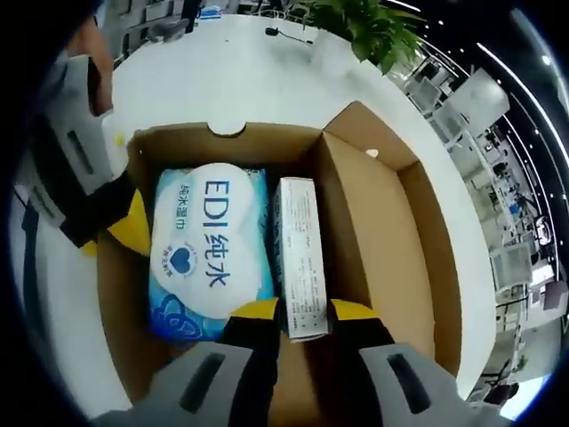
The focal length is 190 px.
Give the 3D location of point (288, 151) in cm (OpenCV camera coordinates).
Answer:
(-0.8, -5.5, 15.3)

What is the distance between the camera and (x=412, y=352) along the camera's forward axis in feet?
0.161

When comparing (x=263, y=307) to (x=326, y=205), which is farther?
(x=326, y=205)

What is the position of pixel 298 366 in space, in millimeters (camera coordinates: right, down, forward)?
(0, 149, 142)

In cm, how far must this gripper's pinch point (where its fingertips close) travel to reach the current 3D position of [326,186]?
8.0

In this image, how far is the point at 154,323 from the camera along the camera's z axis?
8.4 centimetres

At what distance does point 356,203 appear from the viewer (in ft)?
0.412

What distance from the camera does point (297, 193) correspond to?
0.463ft

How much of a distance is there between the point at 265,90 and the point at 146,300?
0.361 m

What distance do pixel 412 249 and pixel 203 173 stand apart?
0.212 m

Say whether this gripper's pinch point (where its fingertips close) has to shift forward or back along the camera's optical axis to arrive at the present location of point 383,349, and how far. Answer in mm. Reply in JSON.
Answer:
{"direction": "back", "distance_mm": 71}

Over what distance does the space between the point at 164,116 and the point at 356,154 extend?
0.275 metres

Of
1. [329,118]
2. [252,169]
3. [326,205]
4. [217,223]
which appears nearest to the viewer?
[217,223]

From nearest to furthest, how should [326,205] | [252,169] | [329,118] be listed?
[326,205] < [252,169] < [329,118]

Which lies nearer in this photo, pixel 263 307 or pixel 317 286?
pixel 263 307

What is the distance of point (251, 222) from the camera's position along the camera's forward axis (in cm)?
12.8

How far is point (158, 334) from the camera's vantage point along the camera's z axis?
0.277ft

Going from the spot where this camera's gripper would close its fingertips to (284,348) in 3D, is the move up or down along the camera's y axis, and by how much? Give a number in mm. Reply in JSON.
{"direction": "down", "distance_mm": 70}

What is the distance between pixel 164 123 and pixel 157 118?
2.2 cm

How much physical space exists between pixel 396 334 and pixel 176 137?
214mm

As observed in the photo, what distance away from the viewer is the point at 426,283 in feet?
0.579

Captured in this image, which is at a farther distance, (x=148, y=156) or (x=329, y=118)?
(x=329, y=118)

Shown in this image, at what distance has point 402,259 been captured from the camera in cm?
14.5

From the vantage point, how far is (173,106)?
0.212 meters

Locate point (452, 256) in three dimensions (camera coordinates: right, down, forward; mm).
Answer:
(187, 48, 165)

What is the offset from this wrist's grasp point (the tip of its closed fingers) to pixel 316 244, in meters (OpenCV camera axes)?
(0.001, -0.036, 0.002)

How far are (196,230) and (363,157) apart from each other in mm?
160
